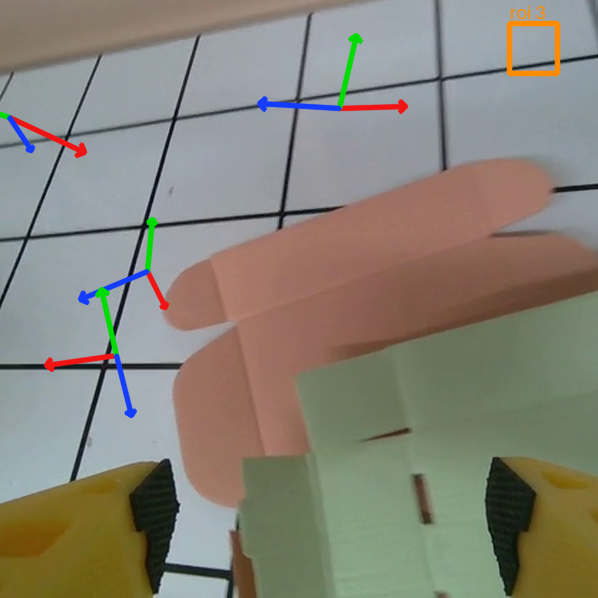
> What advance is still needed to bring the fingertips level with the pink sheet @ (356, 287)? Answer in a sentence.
Along the gripper's pointing direction, the pink sheet @ (356, 287) lies ahead of the fingertips by 6.9 inches.
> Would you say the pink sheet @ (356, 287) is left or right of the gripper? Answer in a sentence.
Relative to my fingers, the pink sheet @ (356, 287) is on my right.
